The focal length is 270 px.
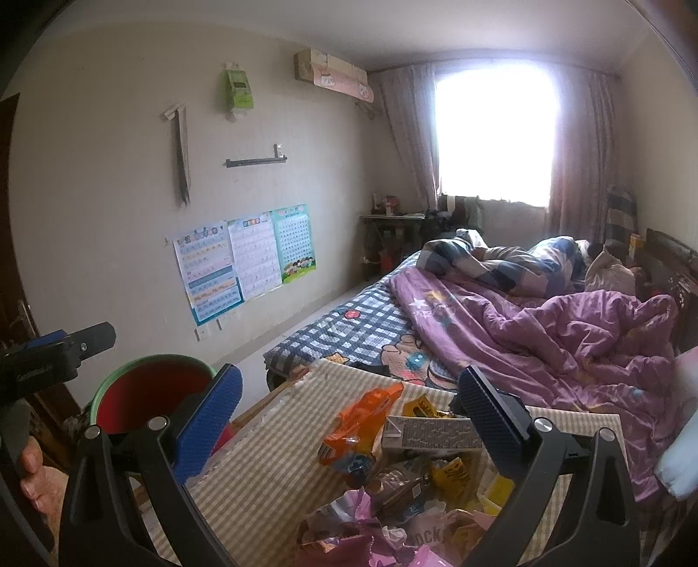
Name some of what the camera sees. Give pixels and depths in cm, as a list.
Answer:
- purple quilt (567,332): 78.3 cm
- grey box (432,432): 24.4 cm
- orange wrapper (362,419): 26.1 cm
- bed (362,332): 115.9 cm
- bin (148,388): 36.9 cm

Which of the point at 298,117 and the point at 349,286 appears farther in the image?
the point at 349,286

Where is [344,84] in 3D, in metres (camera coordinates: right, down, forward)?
(-0.044, -1.861, 1.847)

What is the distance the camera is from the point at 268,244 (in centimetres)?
189.4

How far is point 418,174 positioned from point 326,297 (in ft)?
5.254

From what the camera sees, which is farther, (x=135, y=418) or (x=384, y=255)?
(x=384, y=255)

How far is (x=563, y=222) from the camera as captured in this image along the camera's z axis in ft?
6.164

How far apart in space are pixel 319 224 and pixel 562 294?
195.8 cm

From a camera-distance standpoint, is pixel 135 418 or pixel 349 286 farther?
pixel 349 286

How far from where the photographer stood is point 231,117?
54.33 inches

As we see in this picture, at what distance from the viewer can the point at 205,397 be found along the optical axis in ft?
0.250

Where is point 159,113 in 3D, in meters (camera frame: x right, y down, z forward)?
(-1.084, -1.030, 0.972)

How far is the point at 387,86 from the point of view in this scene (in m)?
2.316

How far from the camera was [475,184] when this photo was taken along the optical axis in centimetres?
238.4

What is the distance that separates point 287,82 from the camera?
5.402ft

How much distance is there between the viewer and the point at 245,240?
172.2 cm

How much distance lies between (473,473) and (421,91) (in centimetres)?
304.8

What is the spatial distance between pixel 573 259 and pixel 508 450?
170.9cm
